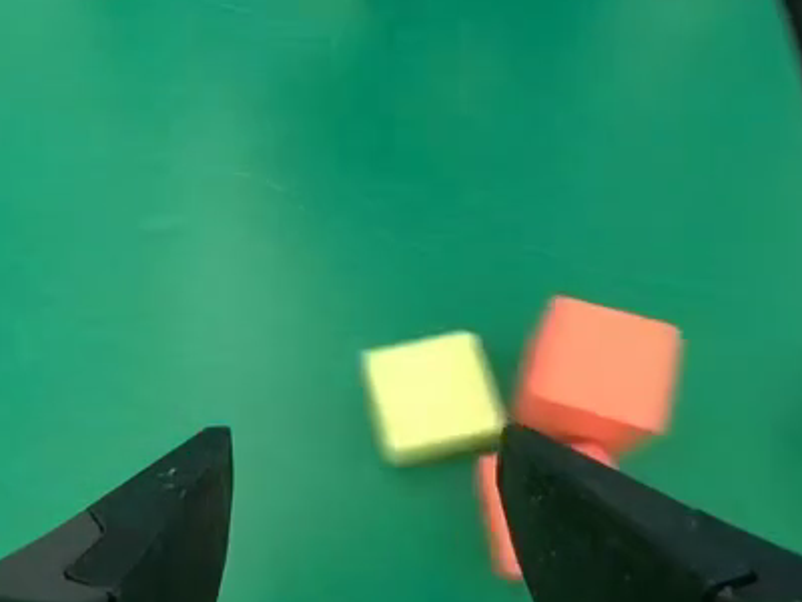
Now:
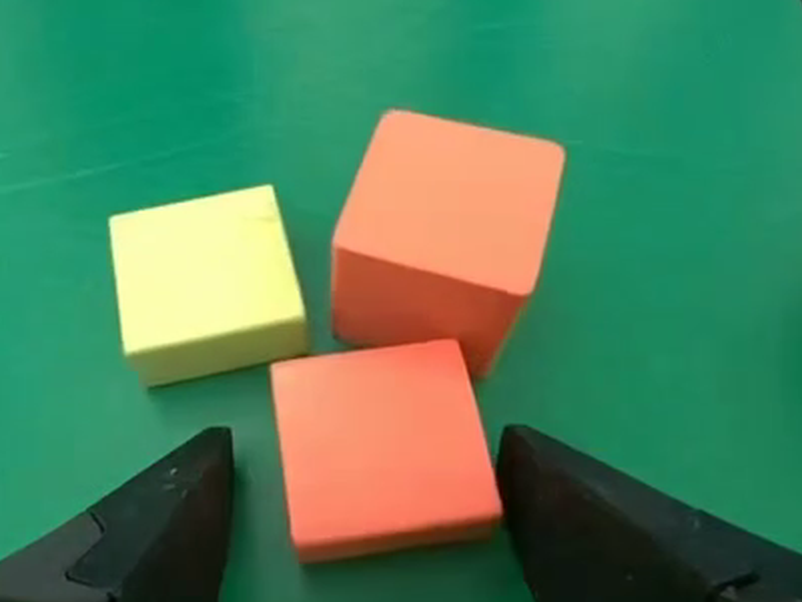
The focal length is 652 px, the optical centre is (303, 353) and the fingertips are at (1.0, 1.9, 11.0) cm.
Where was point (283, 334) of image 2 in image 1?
[487, 438]
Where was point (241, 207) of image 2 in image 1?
[454, 349]
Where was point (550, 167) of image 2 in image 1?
[669, 343]
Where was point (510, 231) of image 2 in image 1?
[640, 386]
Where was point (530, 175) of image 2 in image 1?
[655, 348]
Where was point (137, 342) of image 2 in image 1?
[399, 440]
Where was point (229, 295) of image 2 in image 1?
[452, 412]
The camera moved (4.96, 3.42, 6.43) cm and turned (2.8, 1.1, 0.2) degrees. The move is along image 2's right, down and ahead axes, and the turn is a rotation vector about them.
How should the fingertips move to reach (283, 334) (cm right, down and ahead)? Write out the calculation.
Same point in image 1: (487, 438)
Lens distortion: small
Corrected for the turn = (487, 438) rotated by (-2.8, -1.1, -0.2) degrees = (475, 469)
Shift in x = 475 - 283 = 192 px
Pixels from centre = 475 - 303 = 172 px
Depth = (focal length × move right - pixels from centre × move ahead) / shift = (652 × 4.96 - 172 × 6.43) / 192 = (3233.92 - 1105.96) / 192 = 2127.96 / 192 = 11.1 cm
Right of the camera = (x - centre x) × depth / focal length = (283 - 303) × 11.1 / 652 = -0.3 cm
Down from the camera = (y - centre y) × depth / focal length = (334 - 353) × 11.1 / 652 = -0.3 cm
From the fingertips = (right, down, depth) - fingertips = (-0.3, -0.3, 11.1) - (1.0, 1.9, 11.0) = (-1.3, -2.2, 0.1) cm
If I closed now, would that point be between the fingertips? no
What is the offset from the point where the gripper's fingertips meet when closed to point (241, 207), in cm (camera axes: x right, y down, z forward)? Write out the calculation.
Same point in image 1: (454, 349)
Lens distortion: small
Corrected for the turn = (454, 349) rotated by (-2.8, -1.1, -0.2) degrees = (441, 380)
Shift in x = 441 - 241 = 200 px
Pixels from centre = 441 - 303 = 138 px
Depth = (focal length × move right - pixels from centre × move ahead) / shift = (652 × 4.96 - 138 × 6.43) / 200 = (3233.92 - 887.34) / 200 = 2346.58 / 200 = 11.7 cm
Right of the camera = (x - centre x) × depth / focal length = (241 - 303) × 11.7 / 652 = -1.1 cm
Down from the camera = (y - centre y) × depth / focal length = (207 - 353) × 11.7 / 652 = -2.6 cm
From the fingertips = (right, down, depth) - fingertips = (-1.1, -2.6, 11.7) - (1.0, 1.9, 11.0) = (-2.1, -4.5, 0.7) cm
If I closed now, would that point be between the fingertips? no
